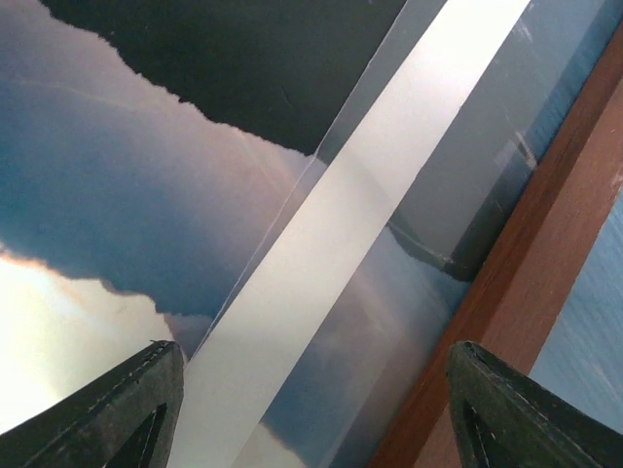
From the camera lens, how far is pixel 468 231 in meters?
0.13

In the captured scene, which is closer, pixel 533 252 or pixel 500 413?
pixel 500 413

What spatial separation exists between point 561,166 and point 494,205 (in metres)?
0.02

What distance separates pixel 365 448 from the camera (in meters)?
0.11

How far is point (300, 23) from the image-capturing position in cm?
11.1

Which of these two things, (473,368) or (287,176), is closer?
(473,368)

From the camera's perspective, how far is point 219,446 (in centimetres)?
10.0

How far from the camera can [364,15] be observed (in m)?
0.12

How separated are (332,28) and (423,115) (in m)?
0.04

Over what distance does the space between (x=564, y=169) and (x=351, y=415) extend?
0.10 metres

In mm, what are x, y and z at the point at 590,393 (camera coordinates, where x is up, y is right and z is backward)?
(-60, 104, -141)

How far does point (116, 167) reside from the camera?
0.312ft

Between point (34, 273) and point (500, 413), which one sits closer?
point (500, 413)

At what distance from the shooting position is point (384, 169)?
4.65 inches

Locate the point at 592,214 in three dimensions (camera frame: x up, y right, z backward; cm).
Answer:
(0.5, 9.1, -12.2)

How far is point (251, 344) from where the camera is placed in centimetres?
10.4

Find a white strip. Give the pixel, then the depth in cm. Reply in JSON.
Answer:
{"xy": [370, 195], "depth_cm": 11.6}

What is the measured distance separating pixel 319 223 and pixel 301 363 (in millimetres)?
40
